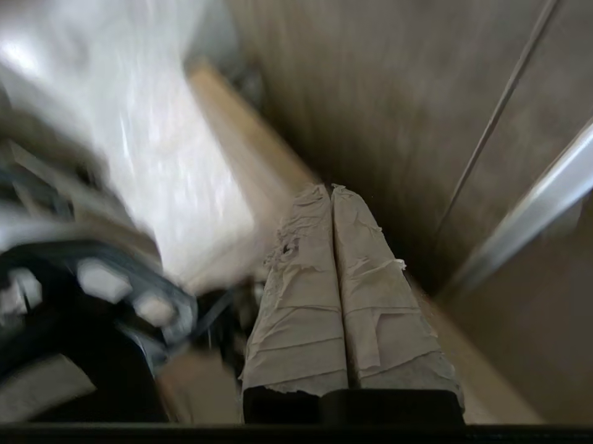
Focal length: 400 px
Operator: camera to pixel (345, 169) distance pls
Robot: Approximately 74 cm.
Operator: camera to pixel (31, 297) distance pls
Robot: Approximately 22 cm.
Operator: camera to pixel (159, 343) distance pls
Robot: Approximately 27 cm.
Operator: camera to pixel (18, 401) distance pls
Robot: Approximately 19 cm.
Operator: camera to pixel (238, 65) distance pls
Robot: Approximately 77 cm.
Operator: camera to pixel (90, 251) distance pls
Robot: Approximately 22 cm.
